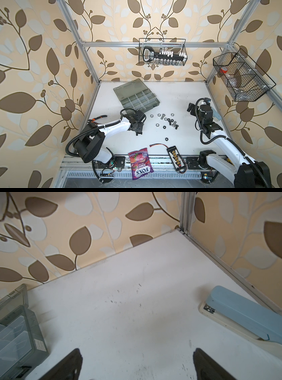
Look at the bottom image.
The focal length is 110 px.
Query: How far should the end effector advance along its axis to be level with the blue stapler located at (251, 317)? No need to be exact.
Result: approximately 9 centimetres
Query: how much to nudge the hand left or right for the blue stapler located at (251, 317)
No need to be exact.
Result: right: 19 centimetres
